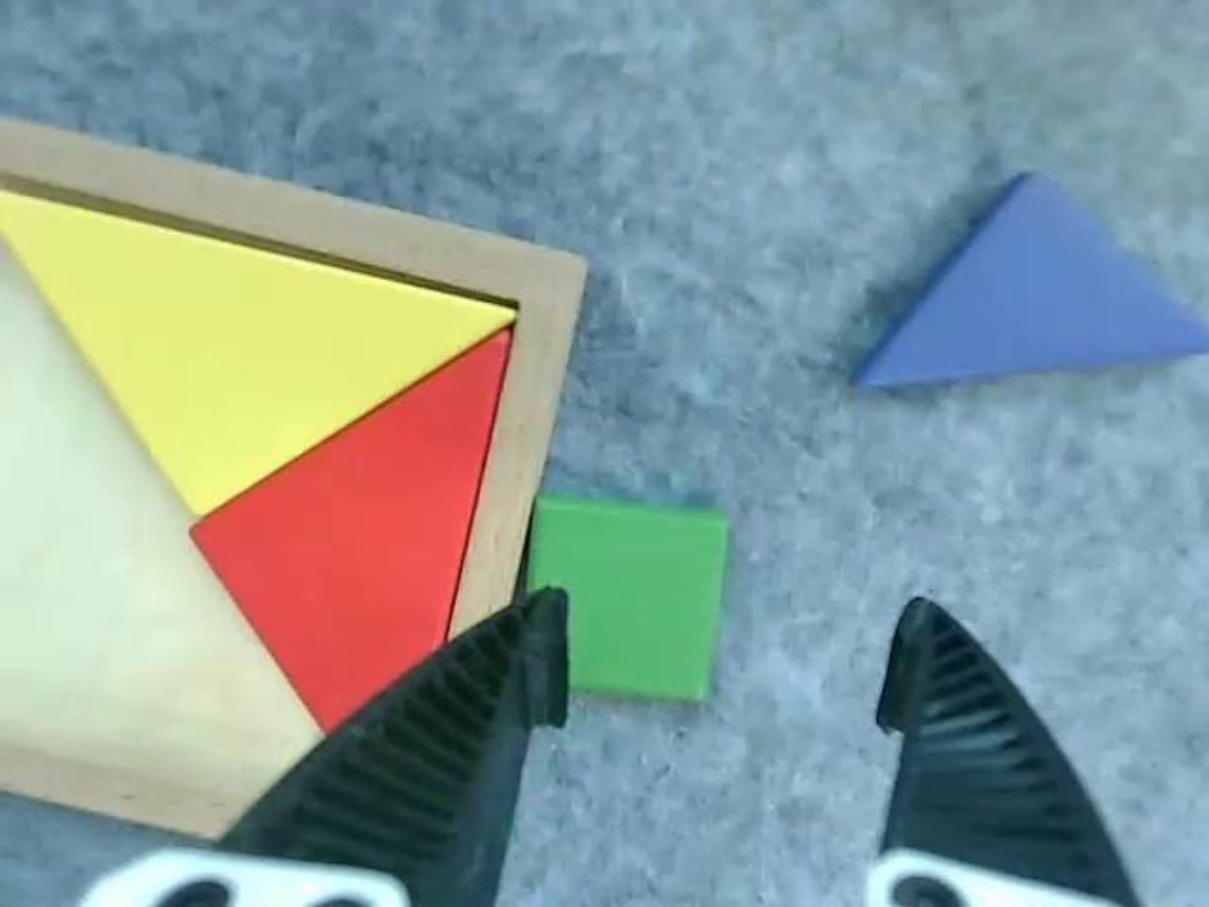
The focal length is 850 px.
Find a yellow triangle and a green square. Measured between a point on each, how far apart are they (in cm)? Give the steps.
Yellow triangle: at (237, 354), depth ≈ 14.7 cm
Green square: at (639, 567), depth ≈ 15.2 cm
Gap in the image plane ≈ 7.9 cm
Depth gap = 15.2 - 14.7 = 0.5 cm
Total distance = √(gap in the image plane² + depth gap²) = √(7.9² + 0.5²) = 7.9 cm
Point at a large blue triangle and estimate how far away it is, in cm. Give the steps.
Location: (1039, 293)
Edges: (1014, 183), (1032, 369)
Apparent span = √((1032 - 1014)² + (369 - 183)²) = 187 px
Physical span ≈ 3.2 cm
Distance = focal length · physical span / apparent span = 850 · 3.2 / 187 = 14.5 cm
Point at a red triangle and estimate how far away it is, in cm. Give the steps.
Location: (337, 552)
Edges: (347, 428), (454, 595)
Apparent span = √((454 - 347)² + (595 - 428)²) = 198 px
Physical span ≈ 3.5 cm
Distance = focal length · physical span / apparent span = 850 · 3.5 / 198 = 15.0 cm
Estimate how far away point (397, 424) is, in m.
0.149
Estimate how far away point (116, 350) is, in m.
0.147
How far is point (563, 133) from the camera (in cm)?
15.3
